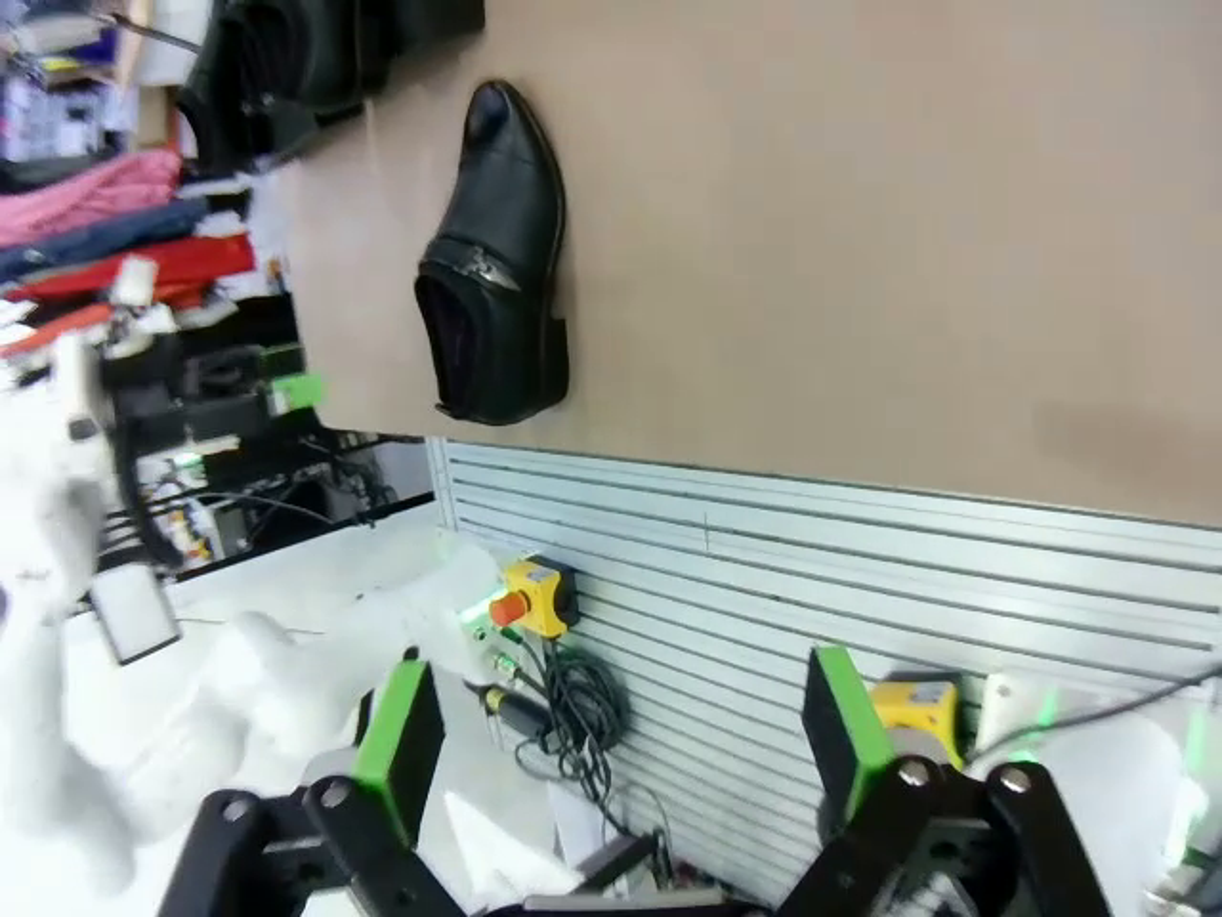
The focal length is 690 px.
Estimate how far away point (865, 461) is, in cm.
38.7
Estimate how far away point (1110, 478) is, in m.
0.28
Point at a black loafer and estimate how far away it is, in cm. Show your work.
Position in the image: (485, 285)
Endpoints: (425, 253), (557, 250)
Span in pixels = sqrt((557 - 425)**2 + (253 - 250)**2) = 132 px
Physical span ~ 9.9 cm
Depth = focal length * physical span / span in pixels = 690 * 9.9 / 132 = 51.8 cm
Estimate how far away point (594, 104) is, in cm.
45.1
